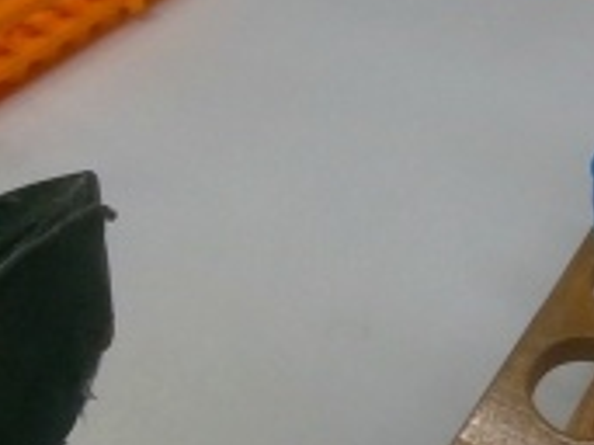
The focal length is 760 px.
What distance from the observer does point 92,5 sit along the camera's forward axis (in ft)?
1.54

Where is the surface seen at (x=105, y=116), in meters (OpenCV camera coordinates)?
(-0.099, -0.057, 0.413)

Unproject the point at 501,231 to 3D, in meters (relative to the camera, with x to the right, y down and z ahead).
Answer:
(0.080, 0.003, 0.290)

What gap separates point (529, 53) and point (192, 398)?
0.755ft

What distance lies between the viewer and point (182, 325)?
297 mm

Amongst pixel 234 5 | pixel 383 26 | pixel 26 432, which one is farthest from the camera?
pixel 234 5

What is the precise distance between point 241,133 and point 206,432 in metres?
0.16

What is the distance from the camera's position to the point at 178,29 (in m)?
0.47

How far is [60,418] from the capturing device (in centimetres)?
8.1

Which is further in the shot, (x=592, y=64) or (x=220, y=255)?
(x=592, y=64)

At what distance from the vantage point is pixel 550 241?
28.0 cm

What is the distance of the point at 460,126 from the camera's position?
0.34 meters

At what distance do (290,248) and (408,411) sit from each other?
9.1 cm

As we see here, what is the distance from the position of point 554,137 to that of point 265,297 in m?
0.14

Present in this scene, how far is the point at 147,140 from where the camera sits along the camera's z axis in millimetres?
389

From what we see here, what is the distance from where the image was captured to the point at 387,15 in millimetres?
423

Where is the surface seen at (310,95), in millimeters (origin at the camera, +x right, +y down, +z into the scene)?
(8, -65, 384)

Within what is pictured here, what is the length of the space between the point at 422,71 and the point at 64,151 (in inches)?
7.31

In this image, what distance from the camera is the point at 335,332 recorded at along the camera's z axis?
27.7 centimetres

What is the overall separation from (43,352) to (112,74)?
387 mm

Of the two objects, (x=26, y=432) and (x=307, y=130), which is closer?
(x=26, y=432)

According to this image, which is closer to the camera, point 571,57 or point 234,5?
point 571,57

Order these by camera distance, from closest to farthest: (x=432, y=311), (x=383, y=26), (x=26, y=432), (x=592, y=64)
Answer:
(x=26, y=432)
(x=432, y=311)
(x=592, y=64)
(x=383, y=26)
